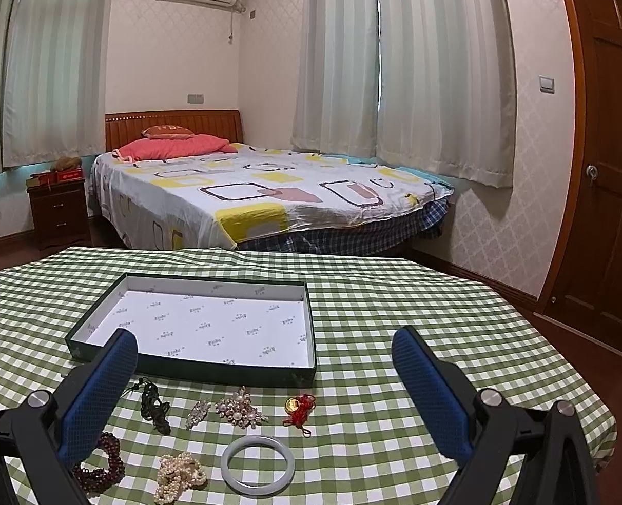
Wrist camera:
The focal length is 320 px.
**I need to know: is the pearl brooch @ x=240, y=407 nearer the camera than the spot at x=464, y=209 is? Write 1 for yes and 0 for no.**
1

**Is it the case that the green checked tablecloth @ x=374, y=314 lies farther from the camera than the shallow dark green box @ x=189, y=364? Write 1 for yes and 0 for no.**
1

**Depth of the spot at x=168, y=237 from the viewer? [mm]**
The spot at x=168, y=237 sits about 955 mm away.

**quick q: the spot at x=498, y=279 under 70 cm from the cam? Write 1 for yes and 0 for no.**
0

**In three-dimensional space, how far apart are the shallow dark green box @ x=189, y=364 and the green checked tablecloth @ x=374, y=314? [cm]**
Around 30.9 cm, point to point.

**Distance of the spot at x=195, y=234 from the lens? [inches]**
Close to 31.9 in.

